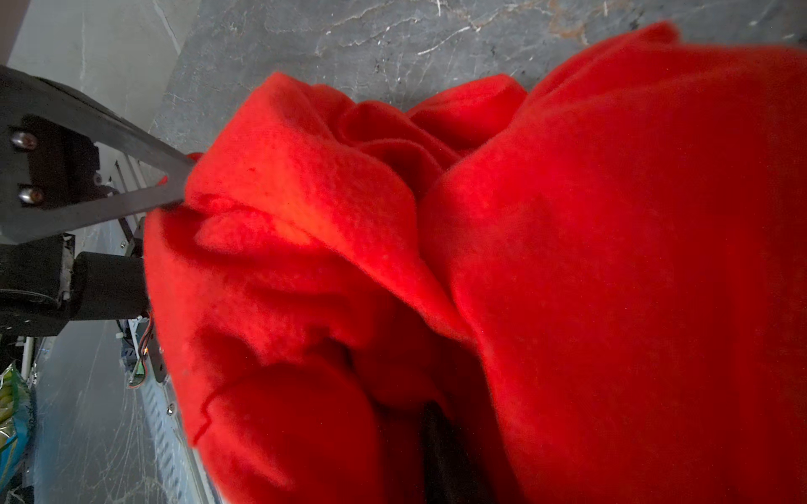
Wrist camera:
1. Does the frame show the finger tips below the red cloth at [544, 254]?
Yes.
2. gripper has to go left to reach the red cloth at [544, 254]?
No
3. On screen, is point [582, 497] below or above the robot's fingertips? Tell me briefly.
In the frame, point [582, 497] is below the robot's fingertips.
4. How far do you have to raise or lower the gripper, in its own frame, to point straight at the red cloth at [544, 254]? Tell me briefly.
56mm up in the tool frame.
